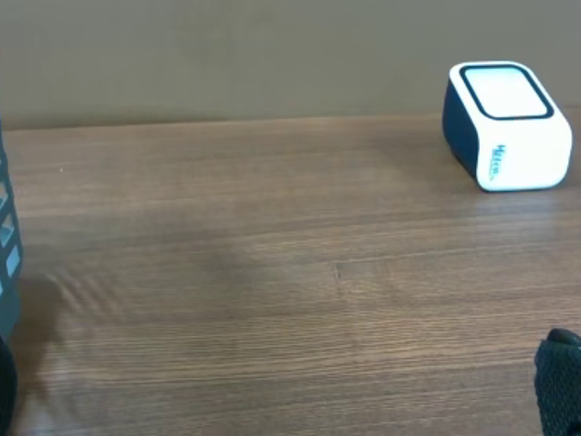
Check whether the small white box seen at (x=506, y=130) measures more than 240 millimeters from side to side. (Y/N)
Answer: N
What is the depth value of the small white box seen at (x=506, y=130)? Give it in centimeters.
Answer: 45.1 centimeters
